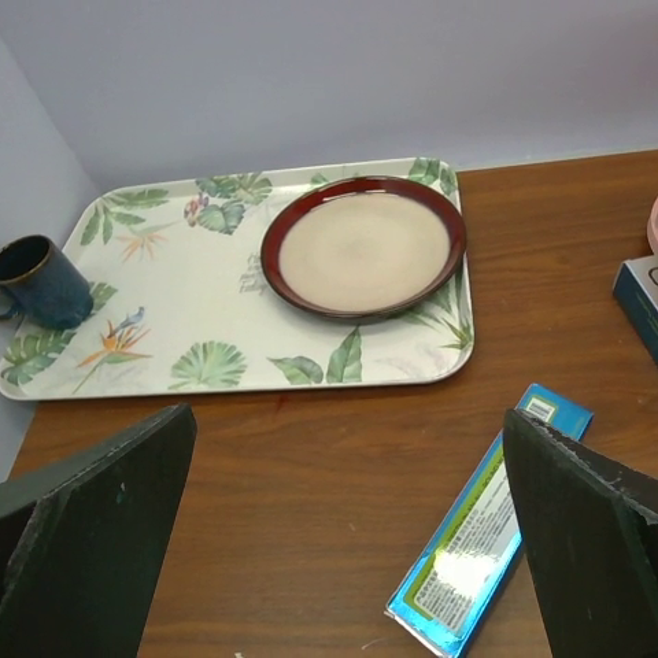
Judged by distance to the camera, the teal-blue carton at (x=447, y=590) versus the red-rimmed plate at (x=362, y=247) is closer.
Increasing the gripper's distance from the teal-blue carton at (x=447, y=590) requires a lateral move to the left.
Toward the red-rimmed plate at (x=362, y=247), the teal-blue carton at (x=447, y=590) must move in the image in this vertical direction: up.
